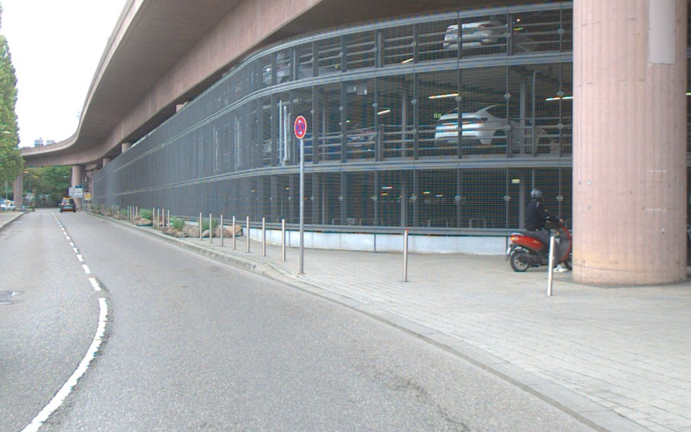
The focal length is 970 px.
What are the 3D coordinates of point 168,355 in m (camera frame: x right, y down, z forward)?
(-1.78, 1.34, 9.81)

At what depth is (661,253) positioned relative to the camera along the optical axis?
54.8 feet

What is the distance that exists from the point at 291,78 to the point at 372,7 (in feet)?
12.4

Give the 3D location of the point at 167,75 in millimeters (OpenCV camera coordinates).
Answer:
(-12408, -9392, 68052)

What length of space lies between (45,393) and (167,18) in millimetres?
43032

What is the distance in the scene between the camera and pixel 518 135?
95.5 ft

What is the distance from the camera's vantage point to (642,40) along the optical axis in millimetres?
16649

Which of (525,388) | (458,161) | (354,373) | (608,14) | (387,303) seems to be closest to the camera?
(525,388)

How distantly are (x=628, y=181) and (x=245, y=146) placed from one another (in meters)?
21.8

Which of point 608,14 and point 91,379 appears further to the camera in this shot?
point 608,14

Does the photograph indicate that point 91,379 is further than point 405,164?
No

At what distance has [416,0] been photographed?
31.6 m

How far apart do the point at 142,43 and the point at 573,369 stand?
5119 cm

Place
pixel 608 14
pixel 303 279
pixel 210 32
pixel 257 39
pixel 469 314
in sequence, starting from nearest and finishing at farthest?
pixel 469 314
pixel 608 14
pixel 303 279
pixel 257 39
pixel 210 32

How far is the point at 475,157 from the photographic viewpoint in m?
26.7

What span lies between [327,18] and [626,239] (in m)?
20.2

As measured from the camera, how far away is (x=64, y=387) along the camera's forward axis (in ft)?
27.1

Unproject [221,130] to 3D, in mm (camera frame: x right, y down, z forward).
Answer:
(-5320, -3495, 41630)

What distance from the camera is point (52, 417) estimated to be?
6972 mm

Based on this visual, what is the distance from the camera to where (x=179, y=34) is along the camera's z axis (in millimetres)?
52788

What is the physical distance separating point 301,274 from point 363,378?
10.8m

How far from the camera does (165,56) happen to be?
6097cm

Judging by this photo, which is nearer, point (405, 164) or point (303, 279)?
point (303, 279)
